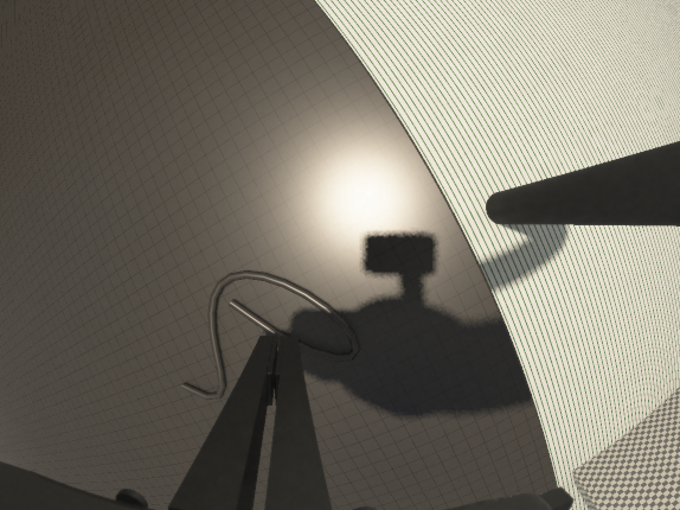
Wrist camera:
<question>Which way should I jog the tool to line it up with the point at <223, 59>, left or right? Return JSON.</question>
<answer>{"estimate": "left"}</answer>
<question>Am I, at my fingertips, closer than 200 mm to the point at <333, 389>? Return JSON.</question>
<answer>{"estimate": true}</answer>
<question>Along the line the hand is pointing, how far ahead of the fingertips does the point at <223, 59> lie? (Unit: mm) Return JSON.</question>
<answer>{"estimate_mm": 91}</answer>
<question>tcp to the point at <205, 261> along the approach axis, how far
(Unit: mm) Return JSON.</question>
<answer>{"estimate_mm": 93}</answer>
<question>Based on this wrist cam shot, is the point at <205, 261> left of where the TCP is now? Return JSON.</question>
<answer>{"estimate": true}</answer>
